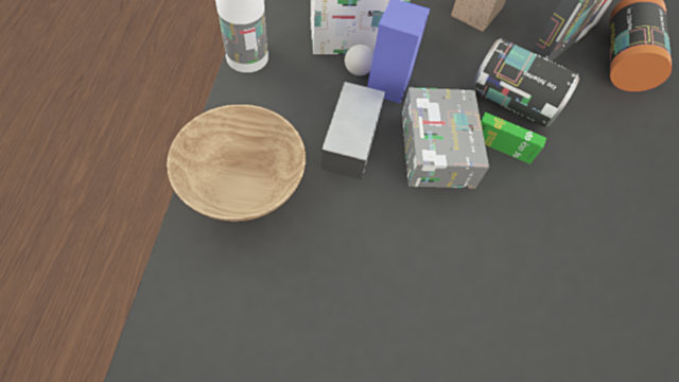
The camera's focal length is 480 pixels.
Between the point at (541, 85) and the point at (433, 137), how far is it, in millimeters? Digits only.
153

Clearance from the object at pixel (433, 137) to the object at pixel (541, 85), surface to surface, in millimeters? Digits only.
23

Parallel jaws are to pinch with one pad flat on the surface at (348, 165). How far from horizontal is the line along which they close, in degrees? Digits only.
0

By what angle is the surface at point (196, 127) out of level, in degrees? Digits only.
70

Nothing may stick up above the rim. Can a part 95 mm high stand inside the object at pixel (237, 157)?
nope

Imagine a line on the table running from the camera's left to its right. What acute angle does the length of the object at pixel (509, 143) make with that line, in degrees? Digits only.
27

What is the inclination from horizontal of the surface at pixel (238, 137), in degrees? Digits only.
52

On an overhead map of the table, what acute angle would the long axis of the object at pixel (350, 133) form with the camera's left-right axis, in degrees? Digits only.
76

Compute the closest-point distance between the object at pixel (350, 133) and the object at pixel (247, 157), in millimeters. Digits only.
26

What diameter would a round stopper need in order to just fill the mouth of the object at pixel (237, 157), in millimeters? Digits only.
138

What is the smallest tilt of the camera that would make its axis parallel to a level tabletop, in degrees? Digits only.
60

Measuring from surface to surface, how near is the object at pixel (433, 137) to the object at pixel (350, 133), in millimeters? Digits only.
29

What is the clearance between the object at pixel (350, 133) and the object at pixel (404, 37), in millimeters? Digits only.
27

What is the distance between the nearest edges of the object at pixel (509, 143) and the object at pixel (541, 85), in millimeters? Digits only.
30

